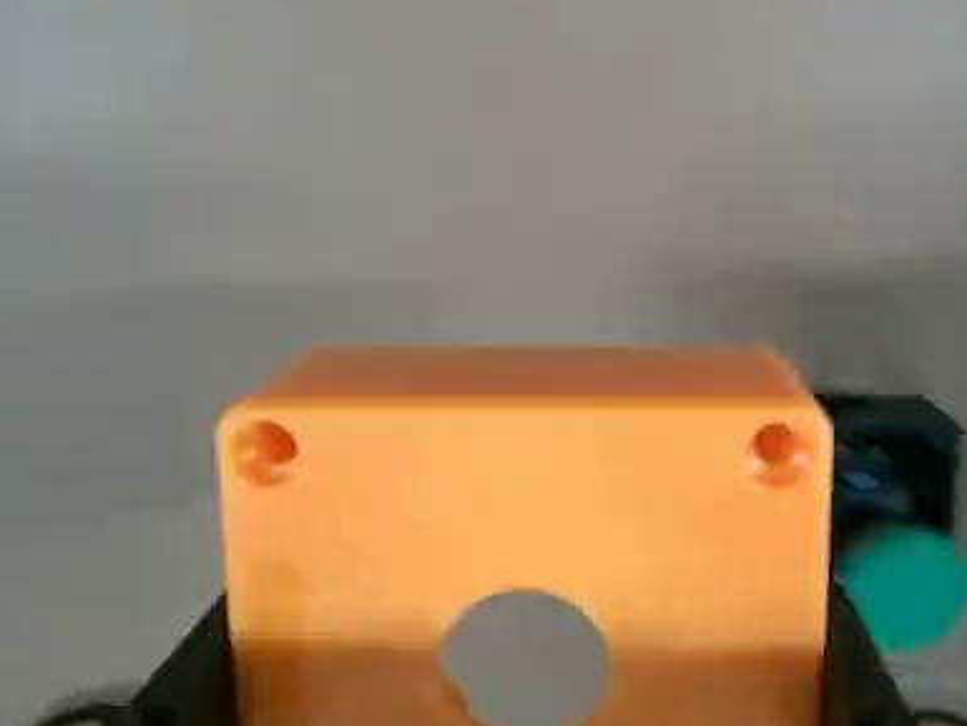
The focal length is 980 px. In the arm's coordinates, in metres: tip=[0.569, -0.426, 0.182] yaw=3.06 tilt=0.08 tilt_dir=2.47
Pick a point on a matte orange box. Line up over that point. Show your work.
Matte orange box: pixel (531, 538)
Where the gripper would land: (545, 603)
Error right in the image ≈ -0.001 m
Error up in the image ≈ 0.026 m
Image right, in the arm's axes = (cos(yaw), sin(yaw)) = (cos(3.06), sin(3.06)) = (-0.997, 0.082)
Image up, in the arm's axes = (-sin(yaw), cos(yaw)) = (-0.082, -0.997)
Move = error right · image right + error up · image up = -0.001 · (-0.997, 0.082) + 0.026 · (-0.082, -0.997) = (-0.001, -0.026) m
New position = tip + move = (0.569, -0.426) + (-0.001, -0.026) = (0.568, -0.452) m
Distance to move = √((-0.001)² + (-0.026)²) = 0.026 m
Lined up to begin with (within 0.02 m)? 0.026 ≥ 0.02, so no
